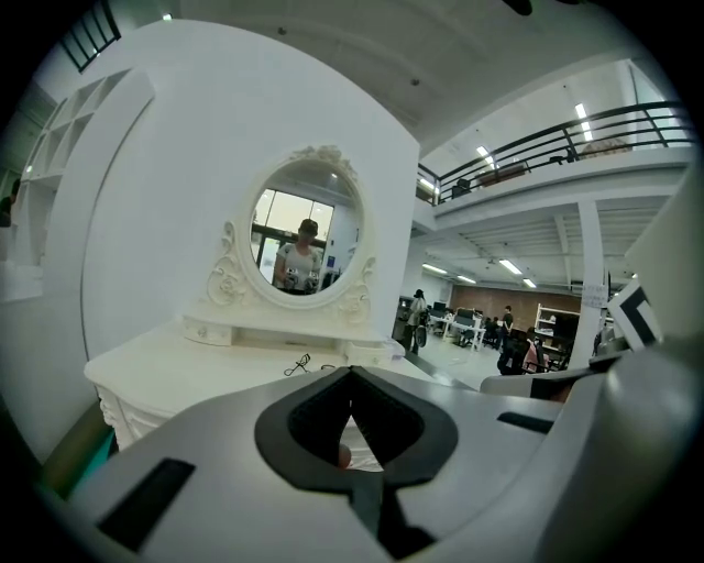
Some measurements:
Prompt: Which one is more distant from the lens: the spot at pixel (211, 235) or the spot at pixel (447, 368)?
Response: the spot at pixel (447, 368)

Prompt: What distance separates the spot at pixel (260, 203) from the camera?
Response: ~0.57 m

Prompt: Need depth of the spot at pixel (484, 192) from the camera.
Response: ~1.84 m

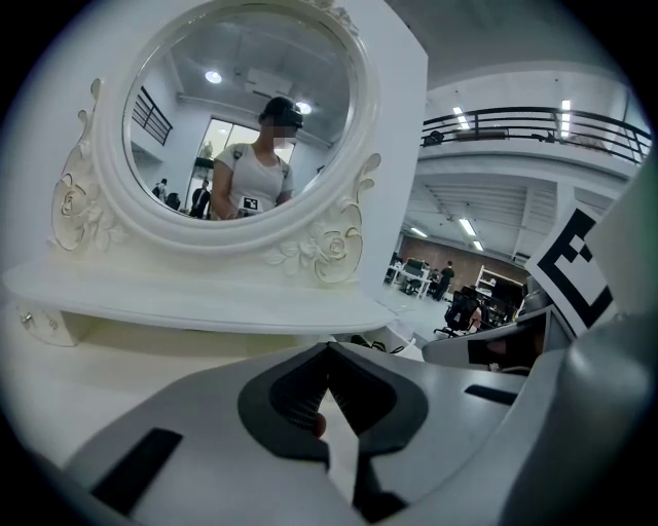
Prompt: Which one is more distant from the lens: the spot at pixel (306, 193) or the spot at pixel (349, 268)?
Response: the spot at pixel (349, 268)

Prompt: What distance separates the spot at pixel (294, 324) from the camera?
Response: ~0.19 m

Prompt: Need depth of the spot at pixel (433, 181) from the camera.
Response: ~2.12 m

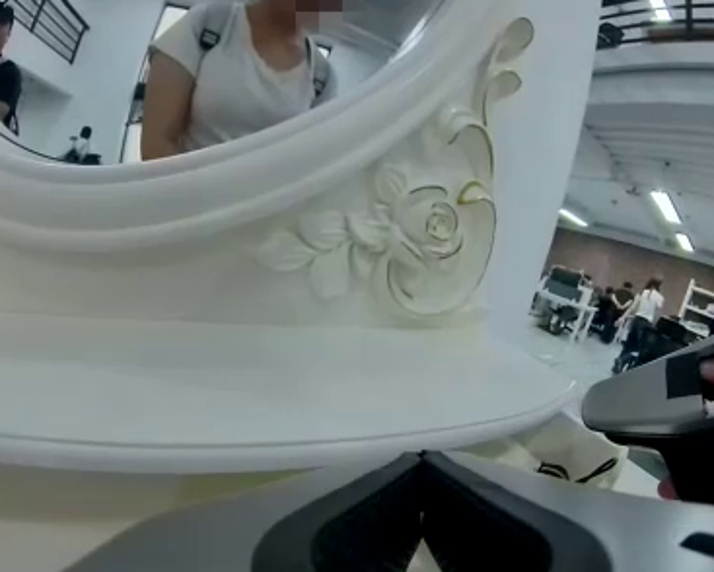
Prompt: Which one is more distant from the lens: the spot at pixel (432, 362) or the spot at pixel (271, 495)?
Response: the spot at pixel (432, 362)

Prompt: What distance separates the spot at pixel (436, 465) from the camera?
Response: ~0.09 m

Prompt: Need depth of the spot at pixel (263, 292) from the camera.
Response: ~0.21 m

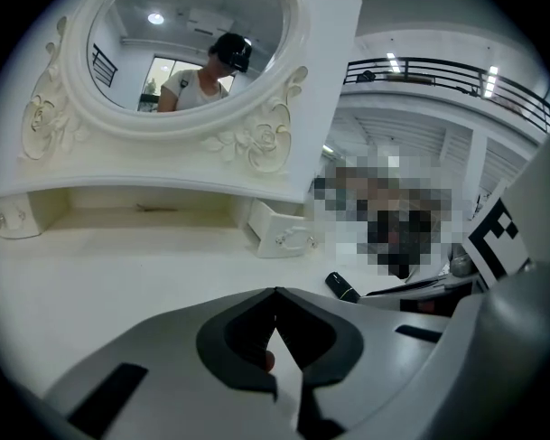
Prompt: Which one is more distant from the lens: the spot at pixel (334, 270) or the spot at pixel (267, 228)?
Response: the spot at pixel (334, 270)

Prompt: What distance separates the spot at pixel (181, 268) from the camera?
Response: ~0.14 m

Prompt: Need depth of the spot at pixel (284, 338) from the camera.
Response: ~0.09 m

